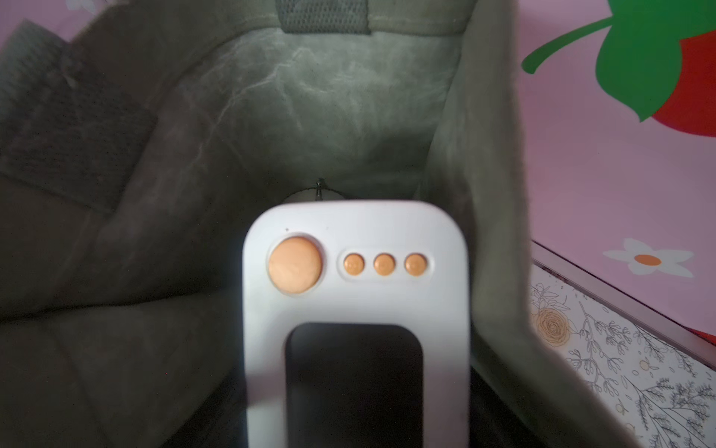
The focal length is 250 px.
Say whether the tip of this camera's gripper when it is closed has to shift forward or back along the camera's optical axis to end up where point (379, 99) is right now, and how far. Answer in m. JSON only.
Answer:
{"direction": "forward", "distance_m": 0.045}

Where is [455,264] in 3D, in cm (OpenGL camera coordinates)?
(2.8, -1.1, -6.8)

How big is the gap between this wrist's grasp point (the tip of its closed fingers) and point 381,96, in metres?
0.12

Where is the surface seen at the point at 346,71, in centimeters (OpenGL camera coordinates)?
(-0.4, 7.0, -12.7)

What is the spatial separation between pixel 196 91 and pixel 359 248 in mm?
105

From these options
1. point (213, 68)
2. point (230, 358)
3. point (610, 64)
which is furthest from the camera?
point (610, 64)

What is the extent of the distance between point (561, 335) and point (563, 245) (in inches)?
3.91

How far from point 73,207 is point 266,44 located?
0.10 meters

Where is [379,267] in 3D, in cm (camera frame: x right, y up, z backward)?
(0.7, -1.2, -6.9)

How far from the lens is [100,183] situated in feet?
0.27

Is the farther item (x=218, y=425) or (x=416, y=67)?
(x=416, y=67)

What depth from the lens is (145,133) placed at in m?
0.10

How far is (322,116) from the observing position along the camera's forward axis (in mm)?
157

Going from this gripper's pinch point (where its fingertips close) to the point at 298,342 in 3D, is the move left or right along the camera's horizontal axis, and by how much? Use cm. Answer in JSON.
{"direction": "left", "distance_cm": 1.7}

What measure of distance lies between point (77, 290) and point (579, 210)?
14.84 inches

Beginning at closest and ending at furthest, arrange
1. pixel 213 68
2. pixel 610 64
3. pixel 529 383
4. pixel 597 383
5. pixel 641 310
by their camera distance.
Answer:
1. pixel 529 383
2. pixel 213 68
3. pixel 610 64
4. pixel 597 383
5. pixel 641 310

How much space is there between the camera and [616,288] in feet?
1.03

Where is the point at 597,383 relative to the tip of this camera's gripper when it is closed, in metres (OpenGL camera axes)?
(0.266, -0.116, -0.178)

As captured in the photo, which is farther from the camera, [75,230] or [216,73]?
[216,73]

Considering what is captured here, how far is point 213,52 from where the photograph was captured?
111 mm

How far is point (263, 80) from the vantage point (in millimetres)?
131

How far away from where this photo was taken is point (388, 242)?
0.227 feet

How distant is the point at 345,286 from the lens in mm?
70

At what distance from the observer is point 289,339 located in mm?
72

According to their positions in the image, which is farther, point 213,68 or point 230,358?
point 213,68

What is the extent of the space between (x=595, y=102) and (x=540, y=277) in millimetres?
201
